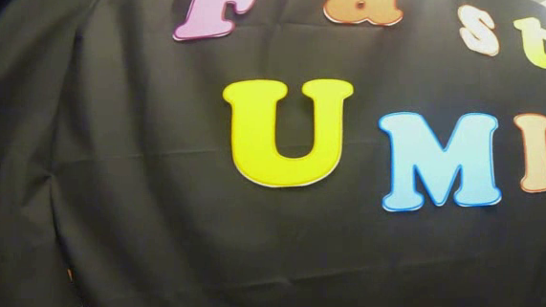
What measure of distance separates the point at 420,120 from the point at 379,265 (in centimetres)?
47.2

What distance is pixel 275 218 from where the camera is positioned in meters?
0.773

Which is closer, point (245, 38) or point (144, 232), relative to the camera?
point (144, 232)

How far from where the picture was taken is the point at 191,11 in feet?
2.502

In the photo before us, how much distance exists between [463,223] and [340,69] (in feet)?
1.980

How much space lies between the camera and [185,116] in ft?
2.495

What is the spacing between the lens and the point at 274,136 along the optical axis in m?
0.793

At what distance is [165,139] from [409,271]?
2.477 feet

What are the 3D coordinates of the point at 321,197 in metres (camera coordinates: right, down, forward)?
(0.123, 0.128, 0.783)

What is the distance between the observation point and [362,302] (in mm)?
732

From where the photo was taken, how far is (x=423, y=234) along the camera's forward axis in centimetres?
74.7

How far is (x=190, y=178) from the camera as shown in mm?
756

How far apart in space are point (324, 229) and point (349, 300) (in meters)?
0.240

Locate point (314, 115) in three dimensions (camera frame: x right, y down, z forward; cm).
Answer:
(10.0, -11.2, 79.7)

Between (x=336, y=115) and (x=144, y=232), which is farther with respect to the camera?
(x=336, y=115)

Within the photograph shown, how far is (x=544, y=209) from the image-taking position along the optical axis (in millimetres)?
712

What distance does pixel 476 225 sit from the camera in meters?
0.729

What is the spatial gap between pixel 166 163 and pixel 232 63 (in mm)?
318

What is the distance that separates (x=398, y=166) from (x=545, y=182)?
531 mm

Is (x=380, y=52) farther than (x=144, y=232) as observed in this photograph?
Yes

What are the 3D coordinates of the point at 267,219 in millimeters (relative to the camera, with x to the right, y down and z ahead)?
(-18, 184, 772)
